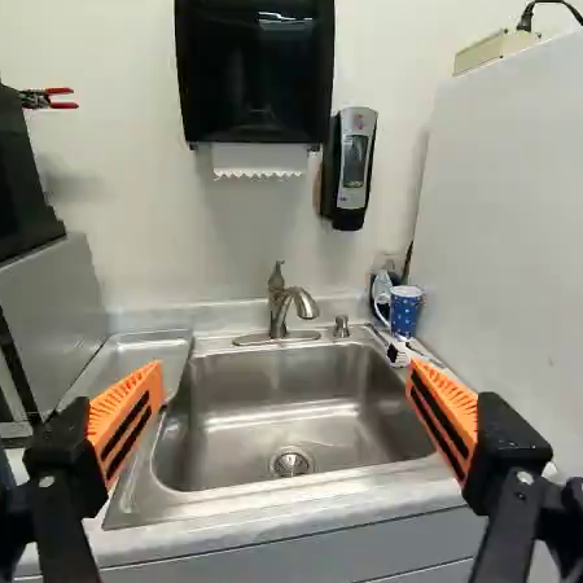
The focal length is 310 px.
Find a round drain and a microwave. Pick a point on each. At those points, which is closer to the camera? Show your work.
Round drain: at (289, 463), depth ≈ 78.1 cm
Microwave: at (1, 336), depth ≈ 48.0 cm
Depths: 48.0 < 78.1
Closer: microwave
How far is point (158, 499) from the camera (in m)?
0.471
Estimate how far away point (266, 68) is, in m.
0.568
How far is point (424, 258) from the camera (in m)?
0.879
